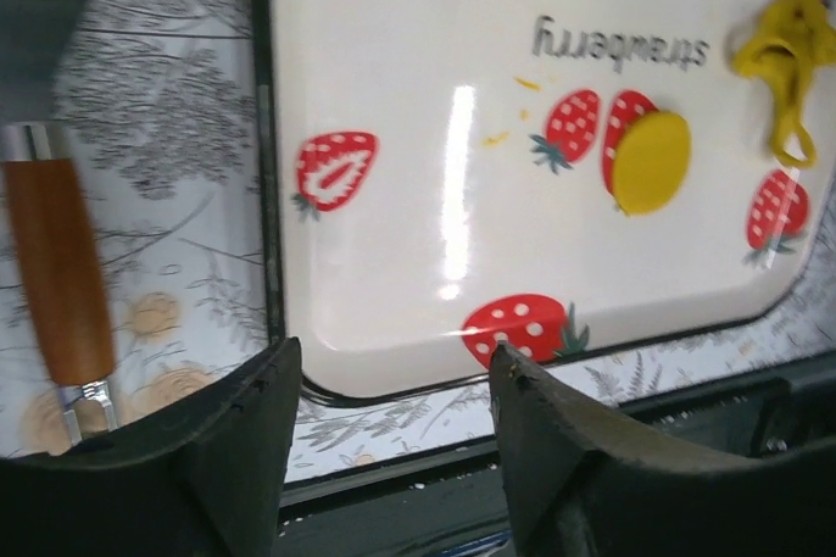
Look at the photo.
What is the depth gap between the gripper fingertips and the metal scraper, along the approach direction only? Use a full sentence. To be level with the metal scraper, the gripper must still advance 8.1cm.
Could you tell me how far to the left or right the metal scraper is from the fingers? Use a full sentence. Lining my fingers up with the metal scraper takes a sideways move of 11.8cm left.
